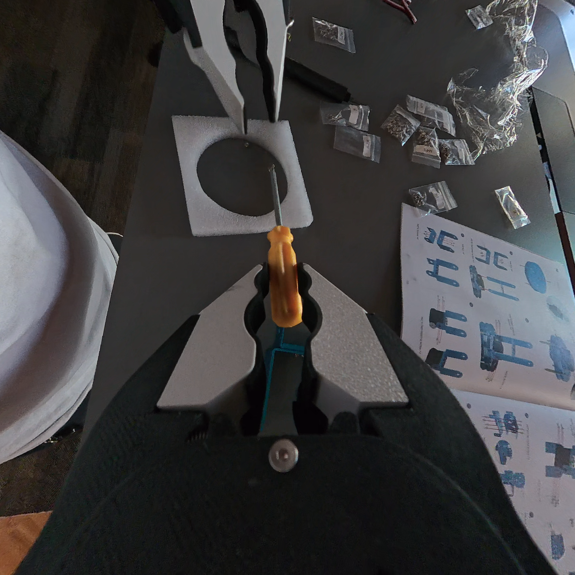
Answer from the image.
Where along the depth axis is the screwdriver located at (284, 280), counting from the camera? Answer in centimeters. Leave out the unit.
13.6
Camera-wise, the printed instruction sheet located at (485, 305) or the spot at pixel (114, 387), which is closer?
spot at pixel (114, 387)
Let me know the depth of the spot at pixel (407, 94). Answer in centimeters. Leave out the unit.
34.2
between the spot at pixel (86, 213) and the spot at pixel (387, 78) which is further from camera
spot at pixel (86, 213)
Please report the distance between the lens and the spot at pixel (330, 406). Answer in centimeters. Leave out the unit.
7.0
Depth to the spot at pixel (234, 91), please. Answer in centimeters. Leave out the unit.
19.3
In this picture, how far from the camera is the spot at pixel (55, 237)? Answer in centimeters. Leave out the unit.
20.7
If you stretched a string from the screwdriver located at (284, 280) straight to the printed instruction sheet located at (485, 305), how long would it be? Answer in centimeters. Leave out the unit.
28.4
